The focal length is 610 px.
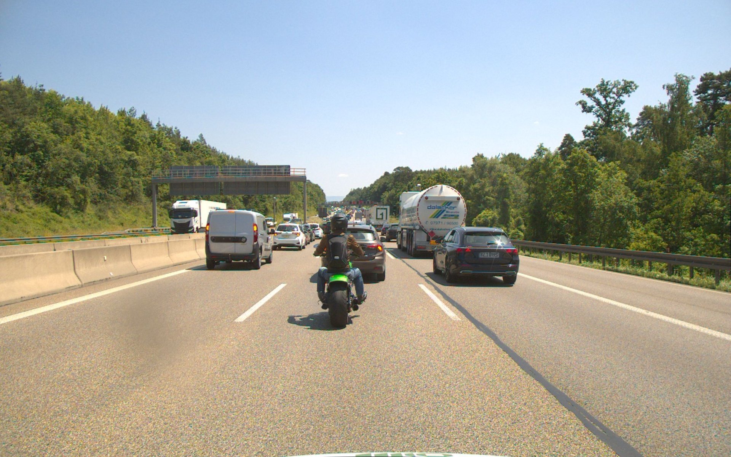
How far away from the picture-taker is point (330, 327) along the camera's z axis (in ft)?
29.8

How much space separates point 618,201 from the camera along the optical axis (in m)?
43.1

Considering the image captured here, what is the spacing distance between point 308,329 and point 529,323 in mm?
3469

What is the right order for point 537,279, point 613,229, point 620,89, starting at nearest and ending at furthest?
1. point 537,279
2. point 613,229
3. point 620,89

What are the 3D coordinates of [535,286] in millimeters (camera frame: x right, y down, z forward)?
(4181, 1502, 15685)

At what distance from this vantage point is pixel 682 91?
2267 inches

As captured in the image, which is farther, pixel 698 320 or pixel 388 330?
pixel 698 320

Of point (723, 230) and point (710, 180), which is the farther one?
point (710, 180)

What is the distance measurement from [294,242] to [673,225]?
25.3 m

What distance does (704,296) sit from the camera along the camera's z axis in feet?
45.4

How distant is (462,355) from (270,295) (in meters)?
6.59

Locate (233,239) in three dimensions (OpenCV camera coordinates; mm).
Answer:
(-4397, 448, 19659)

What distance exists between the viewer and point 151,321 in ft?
31.7

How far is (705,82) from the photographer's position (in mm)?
67657

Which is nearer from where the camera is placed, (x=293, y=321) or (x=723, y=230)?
(x=293, y=321)

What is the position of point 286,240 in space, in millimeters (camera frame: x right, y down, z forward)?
(-4830, 832, 34889)

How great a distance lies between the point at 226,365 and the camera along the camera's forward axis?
666 centimetres

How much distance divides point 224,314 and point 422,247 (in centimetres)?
1863

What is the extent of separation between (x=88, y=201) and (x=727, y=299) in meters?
75.5

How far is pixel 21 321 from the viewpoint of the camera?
9.55 m

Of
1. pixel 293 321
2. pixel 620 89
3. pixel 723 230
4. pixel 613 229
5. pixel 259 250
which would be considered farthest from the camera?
pixel 620 89

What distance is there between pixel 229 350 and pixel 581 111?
76743mm

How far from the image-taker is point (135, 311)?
10.6 meters
